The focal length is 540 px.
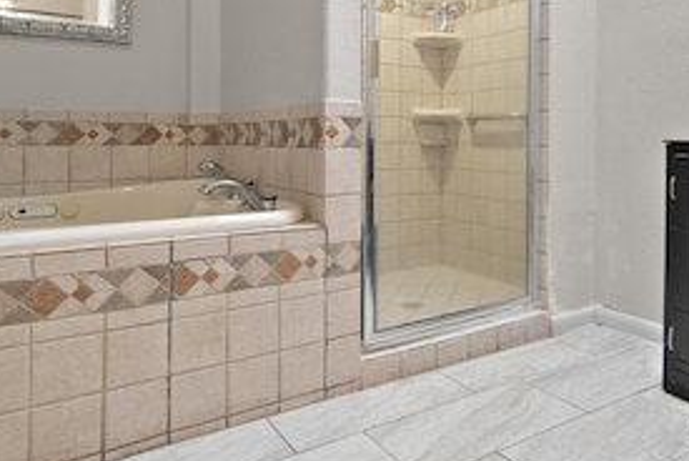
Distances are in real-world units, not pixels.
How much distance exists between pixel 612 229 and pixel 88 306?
6.01 feet

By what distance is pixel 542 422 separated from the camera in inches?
59.1

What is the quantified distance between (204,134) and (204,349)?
4.01ft

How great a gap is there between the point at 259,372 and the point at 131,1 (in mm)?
1660

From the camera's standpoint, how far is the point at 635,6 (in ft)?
6.07

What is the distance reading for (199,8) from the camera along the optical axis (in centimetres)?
244

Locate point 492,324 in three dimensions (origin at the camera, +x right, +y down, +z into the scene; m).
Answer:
(0.59, 0.34, 2.03)

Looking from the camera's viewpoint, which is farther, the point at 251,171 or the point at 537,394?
the point at 251,171

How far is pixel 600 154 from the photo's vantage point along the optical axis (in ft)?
6.96

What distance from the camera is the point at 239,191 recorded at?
191 centimetres

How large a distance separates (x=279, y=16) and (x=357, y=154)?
0.62m

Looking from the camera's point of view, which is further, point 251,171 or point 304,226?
point 251,171

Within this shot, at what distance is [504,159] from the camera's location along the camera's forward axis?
7.16 ft

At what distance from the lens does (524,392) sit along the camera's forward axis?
1.69 metres

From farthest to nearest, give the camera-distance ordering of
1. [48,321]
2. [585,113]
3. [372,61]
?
1. [585,113]
2. [372,61]
3. [48,321]

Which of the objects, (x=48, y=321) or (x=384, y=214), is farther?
(x=384, y=214)

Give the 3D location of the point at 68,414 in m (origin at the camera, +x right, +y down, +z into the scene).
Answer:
(-0.60, 0.40, 1.52)

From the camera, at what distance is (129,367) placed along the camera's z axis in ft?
5.12

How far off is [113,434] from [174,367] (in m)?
0.19

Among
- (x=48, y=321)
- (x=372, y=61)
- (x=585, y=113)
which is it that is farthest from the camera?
(x=585, y=113)

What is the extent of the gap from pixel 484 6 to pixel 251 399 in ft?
5.58

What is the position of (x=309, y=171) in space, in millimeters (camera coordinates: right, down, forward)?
(-83, -206, 1786)

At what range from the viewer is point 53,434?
1514 mm
